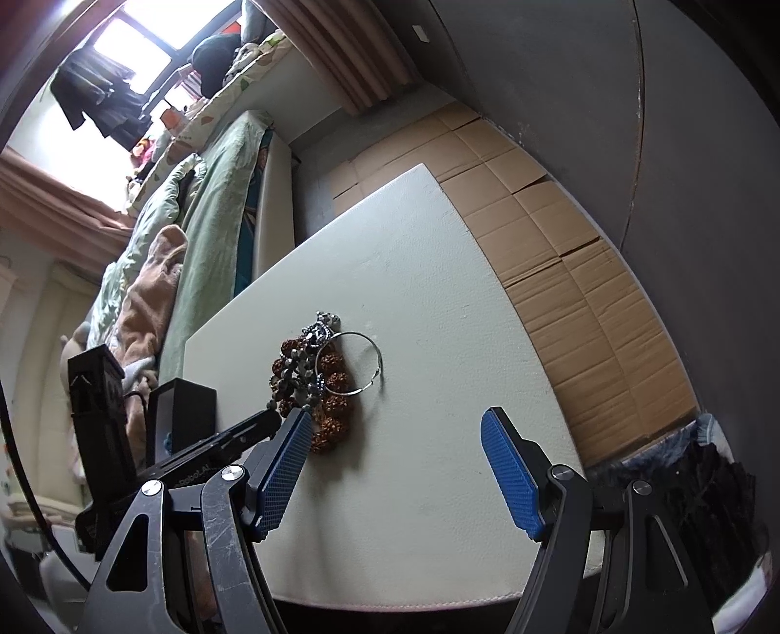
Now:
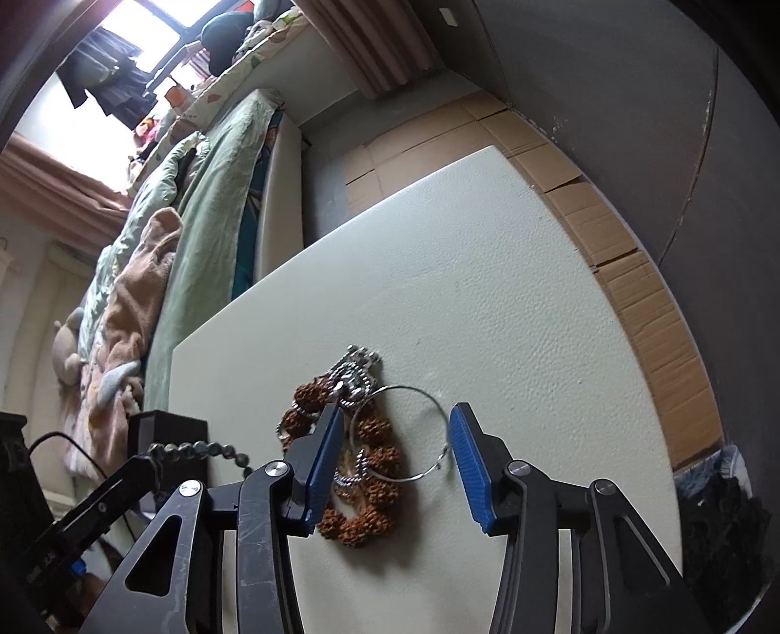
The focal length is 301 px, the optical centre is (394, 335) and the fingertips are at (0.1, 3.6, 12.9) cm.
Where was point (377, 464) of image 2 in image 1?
[332, 383]
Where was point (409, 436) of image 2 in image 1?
[356, 367]
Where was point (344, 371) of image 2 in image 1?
[313, 327]
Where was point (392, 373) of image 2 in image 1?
[346, 327]
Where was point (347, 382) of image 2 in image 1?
[315, 332]
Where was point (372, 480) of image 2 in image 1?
[328, 394]
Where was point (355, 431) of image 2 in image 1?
[318, 364]
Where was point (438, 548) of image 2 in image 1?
[380, 454]
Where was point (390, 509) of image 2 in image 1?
[341, 416]
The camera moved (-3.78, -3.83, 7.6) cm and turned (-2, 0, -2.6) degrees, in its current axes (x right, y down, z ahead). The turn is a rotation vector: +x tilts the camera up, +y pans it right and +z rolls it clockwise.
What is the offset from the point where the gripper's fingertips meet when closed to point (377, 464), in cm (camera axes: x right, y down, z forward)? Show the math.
Match in image 1: (332, 383)
Lens distortion: small
Corrected for the turn = (332, 383) rotated by (2, 0, 2.6) degrees = (330, 369)
Parallax in y = 369 - 464 = -95 px
Pixels from centre = 369 - 335 = 34 px
Depth = (focal length × move down - pixels from centre × move ahead) / parallax = (301 × (-3.83) - 34 × 7.6) / (-95) = (-1152.83 - 258.4) / (-95) = -1411.23 / (-95) = 14.9 cm
Right of the camera ≈ -0.9 cm
Down from the camera ≈ 6.8 cm
From the fingertips = (right, down, depth) - fingertips = (-0.9, 6.8, 14.9) - (0.1, 3.6, 12.9) = (-1.0, 3.2, 2.0) cm
If I closed now, would that point be between the fingertips? no
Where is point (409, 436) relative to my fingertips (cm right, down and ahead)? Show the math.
Match in image 1: (356, 367)
Lens distortion: small
Corrected for the turn = (356, 367) rotated by (2, 0, 2.6) degrees = (355, 355)
Parallax in y = 355 - 436 = -81 px
Pixels from centre = 355 - 335 = 20 px
Depth = (focal length × move down - pixels from centre × move ahead) / parallax = (301 × (-3.83) - 20 × 7.6) / (-81) = (-1152.83 - 152) / (-81) = -1304.83 / (-81) = 16.1 cm
Right of the camera ≈ 0.8 cm
Down from the camera ≈ 5.6 cm
From the fingertips = (right, down, depth) - fingertips = (0.8, 5.6, 16.1) - (0.1, 3.6, 12.9) = (0.7, 2.0, 3.2) cm
If I closed now, would that point be between the fingertips? no
